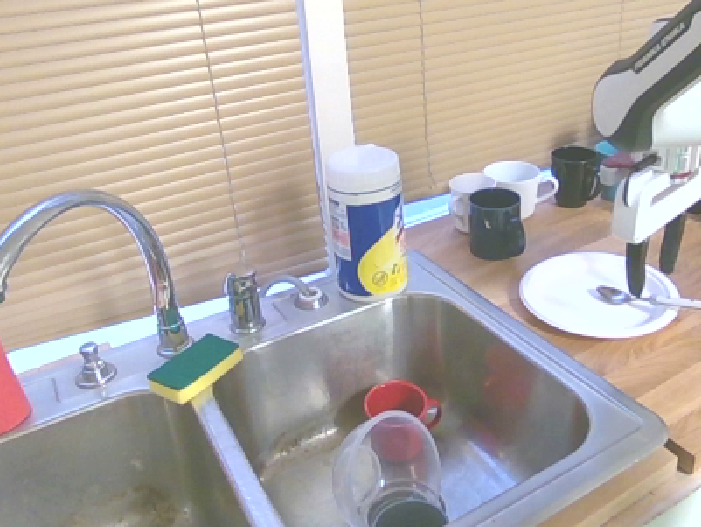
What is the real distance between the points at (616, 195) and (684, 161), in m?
0.090
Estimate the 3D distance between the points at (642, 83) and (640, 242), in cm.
25.4
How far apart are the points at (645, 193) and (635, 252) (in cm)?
9.7
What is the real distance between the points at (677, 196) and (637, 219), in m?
0.103
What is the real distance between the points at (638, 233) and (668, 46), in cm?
26.6
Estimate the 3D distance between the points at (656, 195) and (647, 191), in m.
0.034
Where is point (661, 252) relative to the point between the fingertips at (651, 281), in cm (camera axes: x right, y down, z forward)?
2.3, -3.6, 2.3
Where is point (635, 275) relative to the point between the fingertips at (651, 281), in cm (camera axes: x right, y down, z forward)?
-3.7, -1.2, -4.5
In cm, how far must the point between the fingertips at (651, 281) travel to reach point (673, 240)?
6.3
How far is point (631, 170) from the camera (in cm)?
80.1
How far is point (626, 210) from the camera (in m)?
0.811
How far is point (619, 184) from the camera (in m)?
0.817
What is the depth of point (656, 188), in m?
0.820
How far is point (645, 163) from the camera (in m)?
0.816
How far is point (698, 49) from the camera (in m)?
0.586
